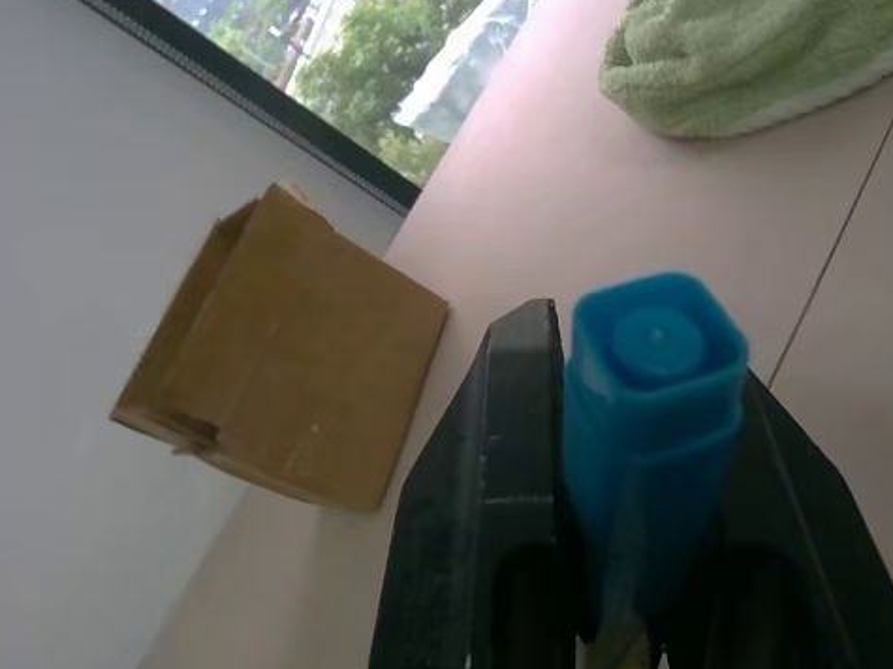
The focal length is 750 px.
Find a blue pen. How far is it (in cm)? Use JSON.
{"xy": [651, 395], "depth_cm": 5.7}
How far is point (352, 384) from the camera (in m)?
0.421
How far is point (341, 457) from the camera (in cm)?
41.0
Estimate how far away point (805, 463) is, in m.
0.067
